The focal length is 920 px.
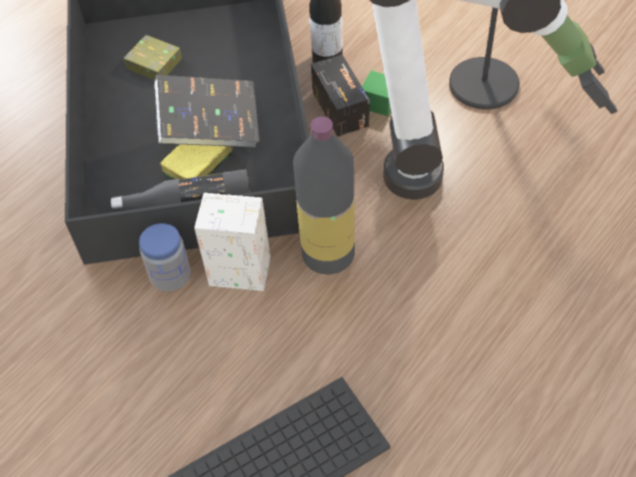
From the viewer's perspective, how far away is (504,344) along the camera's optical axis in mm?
1408

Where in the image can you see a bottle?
(185,191)

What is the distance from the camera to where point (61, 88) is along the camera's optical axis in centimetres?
176.4

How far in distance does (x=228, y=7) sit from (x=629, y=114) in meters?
0.816

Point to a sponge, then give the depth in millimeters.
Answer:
[194, 160], 1603 millimeters

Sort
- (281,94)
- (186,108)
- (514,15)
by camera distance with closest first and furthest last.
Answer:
1. (514,15)
2. (186,108)
3. (281,94)

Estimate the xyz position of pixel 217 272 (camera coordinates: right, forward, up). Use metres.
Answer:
(-0.160, 1.454, -0.054)

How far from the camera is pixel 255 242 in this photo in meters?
1.372

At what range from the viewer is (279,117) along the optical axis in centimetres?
169.4

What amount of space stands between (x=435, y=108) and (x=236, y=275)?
0.518 meters

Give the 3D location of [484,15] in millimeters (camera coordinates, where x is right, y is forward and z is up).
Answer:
(333, 1837, 446)

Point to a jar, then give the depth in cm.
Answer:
[164, 257], 141.0 cm

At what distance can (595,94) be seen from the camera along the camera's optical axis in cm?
137.3

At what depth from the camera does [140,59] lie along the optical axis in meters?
1.758

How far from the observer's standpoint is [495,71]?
172.7 cm

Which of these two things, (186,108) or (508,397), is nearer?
(508,397)

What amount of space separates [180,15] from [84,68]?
22.8 cm

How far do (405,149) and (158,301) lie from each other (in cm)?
46.7

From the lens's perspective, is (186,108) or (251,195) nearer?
(251,195)

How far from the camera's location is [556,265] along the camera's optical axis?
1487 mm

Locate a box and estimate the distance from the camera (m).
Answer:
(234, 241), 1.376 m
